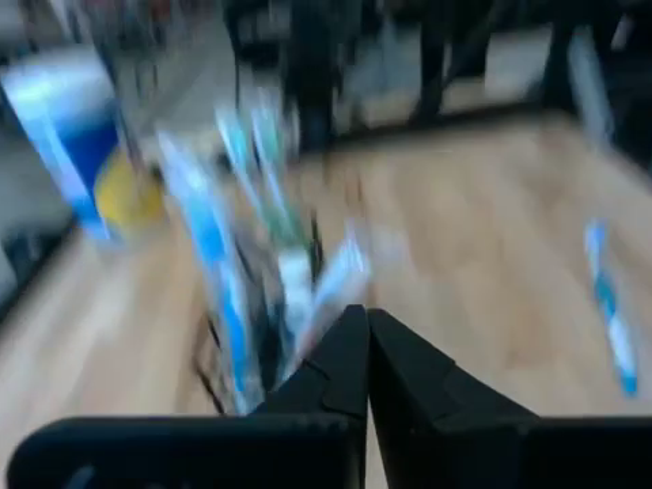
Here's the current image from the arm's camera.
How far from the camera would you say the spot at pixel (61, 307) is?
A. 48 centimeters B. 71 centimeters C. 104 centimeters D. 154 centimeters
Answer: A. 48 centimeters
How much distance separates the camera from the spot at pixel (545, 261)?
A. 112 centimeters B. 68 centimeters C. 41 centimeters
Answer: C. 41 centimeters
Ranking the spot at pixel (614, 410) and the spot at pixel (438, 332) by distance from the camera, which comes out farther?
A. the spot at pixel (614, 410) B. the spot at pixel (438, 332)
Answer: B. the spot at pixel (438, 332)
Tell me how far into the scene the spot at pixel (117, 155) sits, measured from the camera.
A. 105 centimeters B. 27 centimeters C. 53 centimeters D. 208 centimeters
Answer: C. 53 centimeters
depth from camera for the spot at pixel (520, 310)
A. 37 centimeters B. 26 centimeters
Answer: A. 37 centimeters
